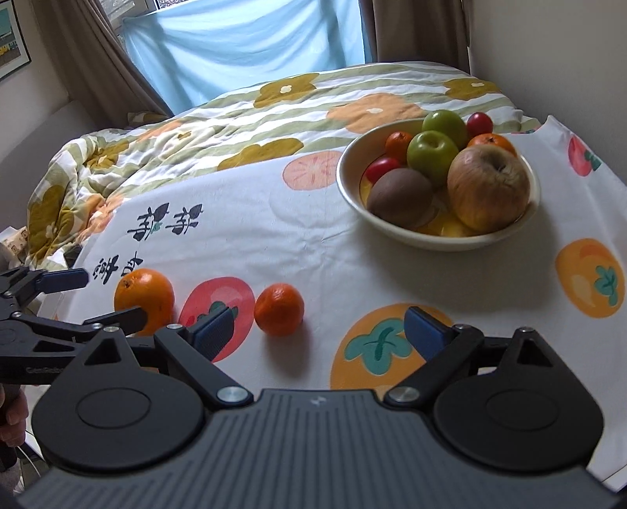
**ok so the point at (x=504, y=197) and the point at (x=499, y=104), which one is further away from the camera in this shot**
point at (x=499, y=104)

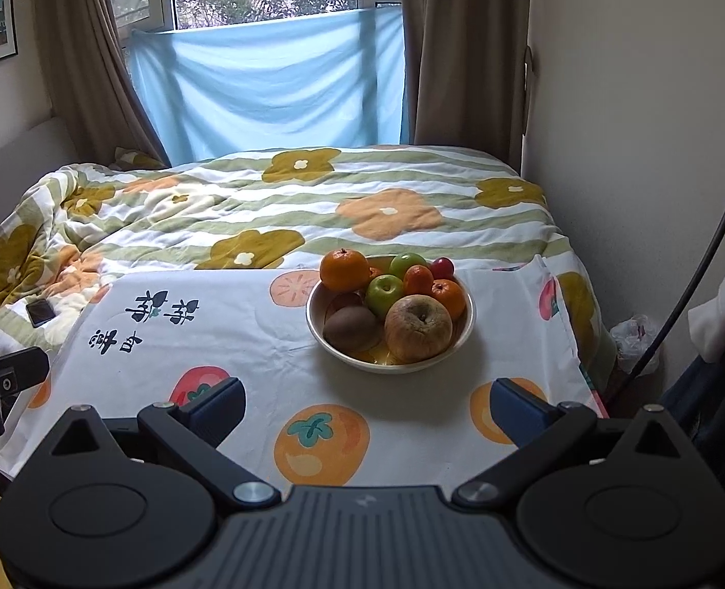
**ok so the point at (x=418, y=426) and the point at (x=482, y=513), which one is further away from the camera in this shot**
point at (x=418, y=426)

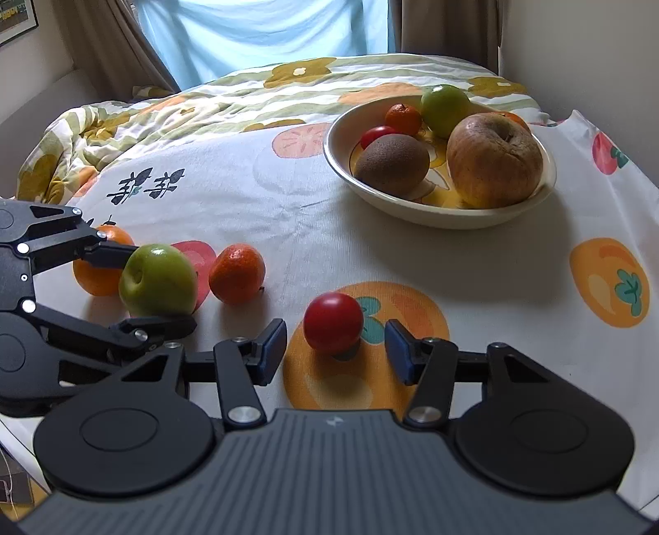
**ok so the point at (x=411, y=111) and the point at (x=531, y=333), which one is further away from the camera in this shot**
point at (x=411, y=111)

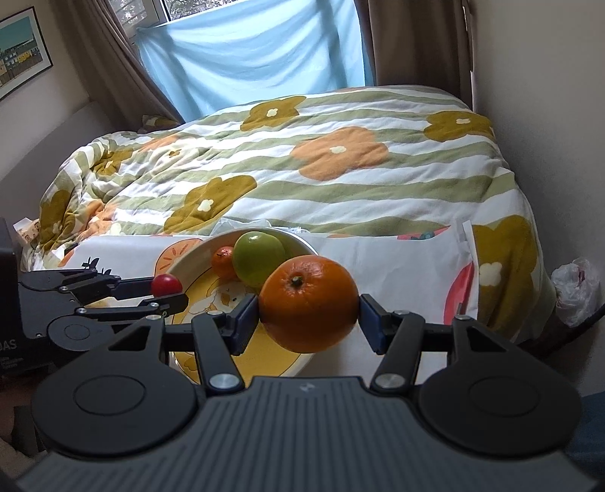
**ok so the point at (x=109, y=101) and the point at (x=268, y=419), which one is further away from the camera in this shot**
point at (x=109, y=101)

